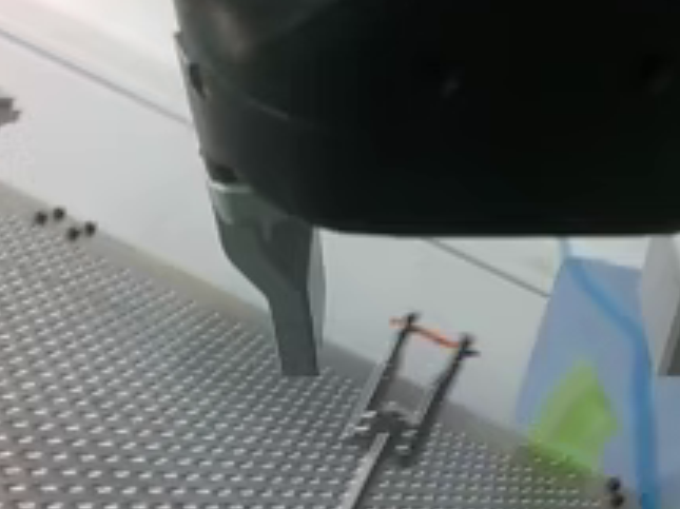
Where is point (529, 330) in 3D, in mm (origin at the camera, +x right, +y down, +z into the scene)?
(250, 100, 1249)

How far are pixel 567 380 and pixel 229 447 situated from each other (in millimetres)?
350

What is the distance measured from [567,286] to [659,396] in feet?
0.66

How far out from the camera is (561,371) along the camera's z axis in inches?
42.53

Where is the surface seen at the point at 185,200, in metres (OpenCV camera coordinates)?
(-0.208, -0.072, 1.325)

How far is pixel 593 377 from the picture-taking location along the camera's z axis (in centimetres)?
80.8

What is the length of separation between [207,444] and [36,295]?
7.27 inches

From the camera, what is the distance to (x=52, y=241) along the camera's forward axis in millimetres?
787

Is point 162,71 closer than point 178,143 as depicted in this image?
No

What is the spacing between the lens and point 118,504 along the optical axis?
1.594ft

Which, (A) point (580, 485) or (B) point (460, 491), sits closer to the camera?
(B) point (460, 491)

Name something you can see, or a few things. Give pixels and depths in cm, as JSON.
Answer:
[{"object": "forked clip", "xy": [393, 415], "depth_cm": 40.3}]

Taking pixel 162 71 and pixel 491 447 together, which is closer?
pixel 491 447

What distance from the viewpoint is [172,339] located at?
70.2 cm

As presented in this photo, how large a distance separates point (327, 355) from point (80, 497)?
0.34 metres

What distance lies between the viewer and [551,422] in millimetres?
815

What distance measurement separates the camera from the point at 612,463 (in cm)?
97.4

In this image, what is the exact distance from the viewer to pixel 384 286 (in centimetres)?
128.1
